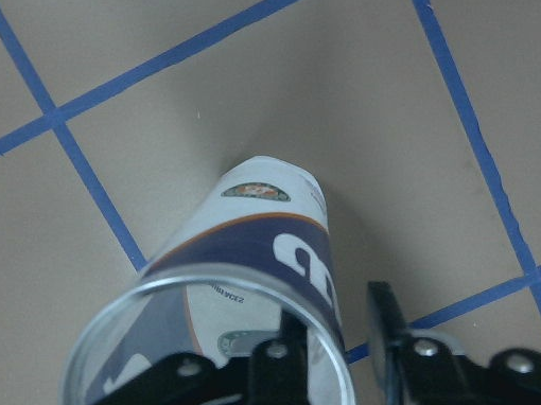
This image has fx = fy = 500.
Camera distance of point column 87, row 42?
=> About 12.5 inches.
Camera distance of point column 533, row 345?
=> About 13.5 inches.
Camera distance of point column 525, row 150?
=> About 12.3 inches.
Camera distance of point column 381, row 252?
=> About 13.2 inches.
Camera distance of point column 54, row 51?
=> About 12.6 inches.
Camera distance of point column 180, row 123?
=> About 12.8 inches.
